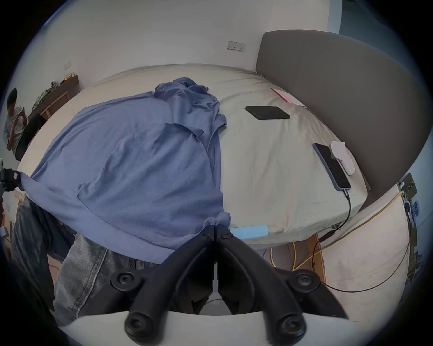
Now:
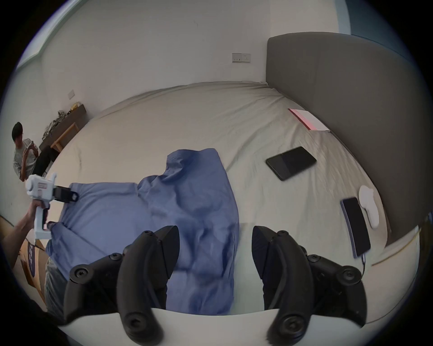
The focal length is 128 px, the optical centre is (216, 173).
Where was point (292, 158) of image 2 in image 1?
[268, 110]
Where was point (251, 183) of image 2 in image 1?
[232, 115]
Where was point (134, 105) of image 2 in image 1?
[129, 76]
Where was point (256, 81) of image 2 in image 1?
[247, 69]
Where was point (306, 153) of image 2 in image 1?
[281, 110]
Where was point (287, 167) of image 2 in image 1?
[263, 113]
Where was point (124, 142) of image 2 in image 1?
[122, 95]
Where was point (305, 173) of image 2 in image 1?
[278, 120]
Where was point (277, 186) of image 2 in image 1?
[254, 121]
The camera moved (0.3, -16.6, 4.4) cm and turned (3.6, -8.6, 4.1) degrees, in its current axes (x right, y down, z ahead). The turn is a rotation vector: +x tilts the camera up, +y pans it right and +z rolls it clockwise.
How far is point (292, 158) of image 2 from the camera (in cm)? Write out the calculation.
Match in image 1: (268, 110)
Lens distortion: too large to triangulate
Depth by eye ≈ 32.7 cm
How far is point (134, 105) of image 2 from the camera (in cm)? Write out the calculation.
Match in image 1: (129, 76)
Lens distortion: too large to triangulate
Depth by eye ≈ 80.5 cm
